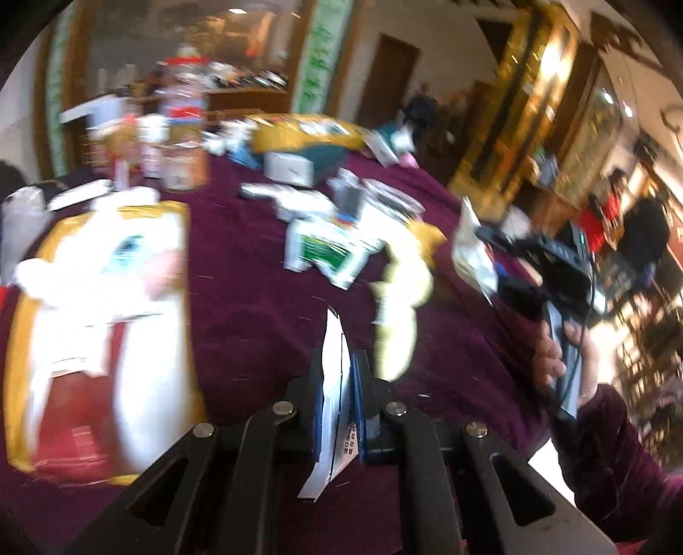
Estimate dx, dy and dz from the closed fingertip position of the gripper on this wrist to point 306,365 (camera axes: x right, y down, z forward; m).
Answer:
(-0.026, 0.028, 0.075)

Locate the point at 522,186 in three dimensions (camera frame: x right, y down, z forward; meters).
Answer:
(1.760, -0.975, 1.928)

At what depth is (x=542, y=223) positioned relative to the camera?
1.96 meters

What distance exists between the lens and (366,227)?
0.34 m

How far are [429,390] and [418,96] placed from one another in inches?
132.17

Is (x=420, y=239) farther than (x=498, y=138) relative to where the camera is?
No

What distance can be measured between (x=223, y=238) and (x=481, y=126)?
240.4 centimetres

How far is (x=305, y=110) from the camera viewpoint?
3.890 feet

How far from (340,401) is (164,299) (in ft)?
0.66

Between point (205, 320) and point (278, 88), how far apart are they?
1.22 meters

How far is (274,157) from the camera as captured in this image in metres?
0.39

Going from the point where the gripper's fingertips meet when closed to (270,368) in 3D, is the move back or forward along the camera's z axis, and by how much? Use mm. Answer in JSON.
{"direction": "forward", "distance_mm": 66}

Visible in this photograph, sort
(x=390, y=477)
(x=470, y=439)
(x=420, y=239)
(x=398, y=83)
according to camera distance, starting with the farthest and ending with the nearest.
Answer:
(x=398, y=83) > (x=420, y=239) > (x=390, y=477) > (x=470, y=439)

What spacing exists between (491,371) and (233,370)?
256mm

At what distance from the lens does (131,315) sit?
18.7 cm

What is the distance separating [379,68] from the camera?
10.877ft

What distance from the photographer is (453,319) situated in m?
0.28

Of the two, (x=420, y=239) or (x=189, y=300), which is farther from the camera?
(x=420, y=239)

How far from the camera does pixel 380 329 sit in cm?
24.7

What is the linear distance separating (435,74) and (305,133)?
4909 mm

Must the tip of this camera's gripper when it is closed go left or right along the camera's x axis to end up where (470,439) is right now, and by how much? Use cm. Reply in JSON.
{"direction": "right", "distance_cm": 3.9}

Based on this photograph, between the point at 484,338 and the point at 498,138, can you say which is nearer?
the point at 484,338

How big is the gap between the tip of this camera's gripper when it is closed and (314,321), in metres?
0.11

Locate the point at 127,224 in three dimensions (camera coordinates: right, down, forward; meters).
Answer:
(-0.259, -0.079, 0.239)

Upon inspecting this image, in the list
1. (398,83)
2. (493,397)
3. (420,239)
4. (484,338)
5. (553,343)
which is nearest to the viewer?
(553,343)

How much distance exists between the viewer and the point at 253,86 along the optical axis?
90.3 centimetres

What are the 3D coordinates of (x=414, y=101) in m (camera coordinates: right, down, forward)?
(0.889, -2.193, 2.419)
